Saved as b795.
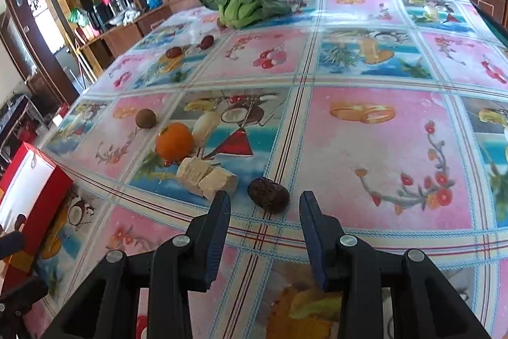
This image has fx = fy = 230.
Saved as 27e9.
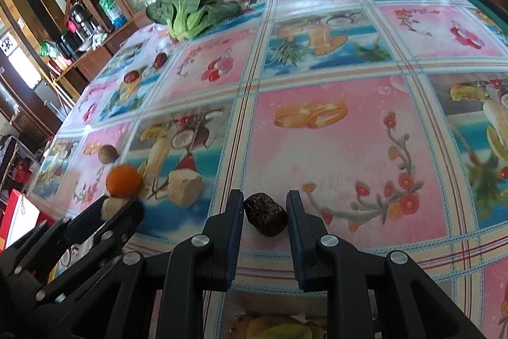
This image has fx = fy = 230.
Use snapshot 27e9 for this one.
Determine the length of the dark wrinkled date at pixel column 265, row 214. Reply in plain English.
In the real world, the longest dimension of the dark wrinkled date at pixel column 265, row 214 is about 26 mm.

